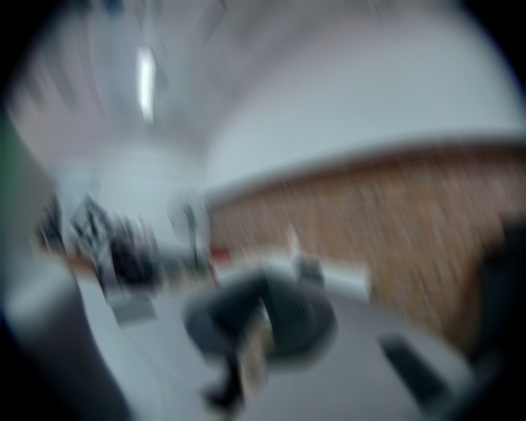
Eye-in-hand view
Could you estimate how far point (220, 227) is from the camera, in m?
About 2.28m.

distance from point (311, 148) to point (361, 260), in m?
About 0.78m.

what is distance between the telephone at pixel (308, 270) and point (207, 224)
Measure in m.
About 2.58m.

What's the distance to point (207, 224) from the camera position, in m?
About 2.65m.

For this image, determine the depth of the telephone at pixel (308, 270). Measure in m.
About 0.53m.

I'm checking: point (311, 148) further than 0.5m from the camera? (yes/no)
Yes.

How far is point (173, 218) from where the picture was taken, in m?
About 2.17m.

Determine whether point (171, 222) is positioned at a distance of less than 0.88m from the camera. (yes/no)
No.

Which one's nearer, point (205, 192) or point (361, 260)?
Point (361, 260).

